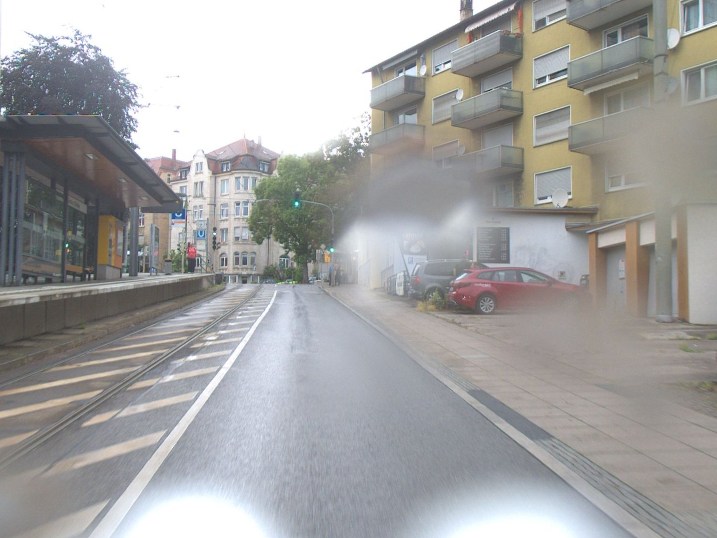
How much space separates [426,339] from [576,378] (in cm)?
573

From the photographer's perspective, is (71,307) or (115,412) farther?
(71,307)

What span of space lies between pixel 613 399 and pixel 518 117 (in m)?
31.5

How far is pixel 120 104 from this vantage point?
194ft

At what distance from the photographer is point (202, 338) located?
1450 cm

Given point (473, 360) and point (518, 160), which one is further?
point (518, 160)

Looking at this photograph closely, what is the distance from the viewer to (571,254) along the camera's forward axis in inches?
1338

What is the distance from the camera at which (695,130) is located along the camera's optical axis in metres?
30.0

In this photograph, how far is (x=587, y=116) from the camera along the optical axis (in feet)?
113

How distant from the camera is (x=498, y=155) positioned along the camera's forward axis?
37.4 m

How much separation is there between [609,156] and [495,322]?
17.2 metres

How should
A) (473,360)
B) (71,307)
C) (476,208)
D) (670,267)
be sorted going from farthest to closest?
(476,208) > (670,267) > (71,307) > (473,360)

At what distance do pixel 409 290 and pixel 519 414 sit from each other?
25.4 meters

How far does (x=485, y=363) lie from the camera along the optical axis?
11799 mm

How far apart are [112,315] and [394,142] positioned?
95.2 feet

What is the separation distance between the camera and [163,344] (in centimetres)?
1382

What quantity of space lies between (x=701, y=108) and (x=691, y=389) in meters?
23.6

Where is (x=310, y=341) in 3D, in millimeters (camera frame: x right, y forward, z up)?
(-943, 14820, -1362)

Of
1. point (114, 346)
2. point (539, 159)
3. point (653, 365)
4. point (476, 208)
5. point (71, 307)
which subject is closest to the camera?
point (653, 365)

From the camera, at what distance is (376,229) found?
47746 mm

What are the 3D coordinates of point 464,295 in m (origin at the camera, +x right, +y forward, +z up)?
(3.35, 23.75, -0.79)

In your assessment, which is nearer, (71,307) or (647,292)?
(71,307)

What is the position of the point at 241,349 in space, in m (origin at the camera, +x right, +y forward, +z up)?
(-2.05, 13.04, -1.34)
